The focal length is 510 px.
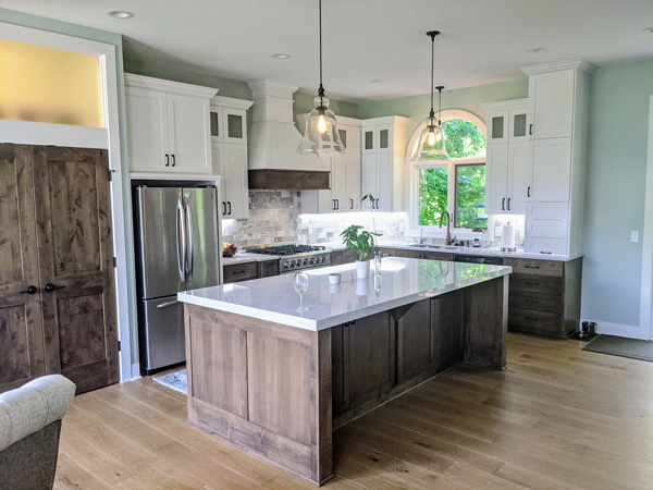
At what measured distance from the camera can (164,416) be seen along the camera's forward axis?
365cm

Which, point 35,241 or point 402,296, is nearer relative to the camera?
point 402,296

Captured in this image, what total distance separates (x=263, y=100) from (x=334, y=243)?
2247 millimetres

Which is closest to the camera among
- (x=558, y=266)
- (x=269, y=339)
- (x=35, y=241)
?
(x=269, y=339)

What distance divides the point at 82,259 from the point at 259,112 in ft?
8.93

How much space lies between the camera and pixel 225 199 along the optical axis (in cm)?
555

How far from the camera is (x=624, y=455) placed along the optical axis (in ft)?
9.93

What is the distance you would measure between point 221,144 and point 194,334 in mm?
2681

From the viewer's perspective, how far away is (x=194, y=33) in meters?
4.14

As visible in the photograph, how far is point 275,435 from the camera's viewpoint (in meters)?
2.97

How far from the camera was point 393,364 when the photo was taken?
12.6ft

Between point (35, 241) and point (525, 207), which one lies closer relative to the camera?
point (35, 241)

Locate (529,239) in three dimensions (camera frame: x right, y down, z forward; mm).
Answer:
(2211, -65, 5605)

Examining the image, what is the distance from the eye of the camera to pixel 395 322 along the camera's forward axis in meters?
3.80

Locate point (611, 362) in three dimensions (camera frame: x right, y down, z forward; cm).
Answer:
(259, 106, 468)

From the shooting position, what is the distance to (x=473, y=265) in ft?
15.3

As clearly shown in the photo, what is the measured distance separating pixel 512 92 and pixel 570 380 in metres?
3.41

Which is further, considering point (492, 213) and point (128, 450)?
point (492, 213)

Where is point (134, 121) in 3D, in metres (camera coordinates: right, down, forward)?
(-1.65, -1.06, 4.42)

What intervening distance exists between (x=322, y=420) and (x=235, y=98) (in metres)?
4.00

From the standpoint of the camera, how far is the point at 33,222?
3.78m

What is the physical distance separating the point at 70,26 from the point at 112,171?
1.11 m

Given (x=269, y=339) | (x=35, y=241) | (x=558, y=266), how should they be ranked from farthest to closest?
(x=558, y=266) > (x=35, y=241) > (x=269, y=339)
